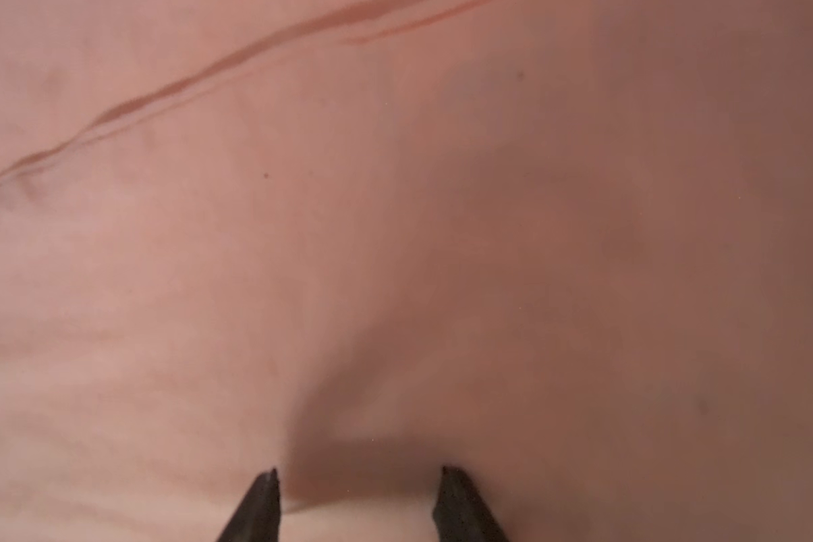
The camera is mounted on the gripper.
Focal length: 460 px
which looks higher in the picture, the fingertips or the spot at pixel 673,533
the fingertips
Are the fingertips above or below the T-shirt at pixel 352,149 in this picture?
below
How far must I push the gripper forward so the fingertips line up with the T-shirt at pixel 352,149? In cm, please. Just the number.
2.3
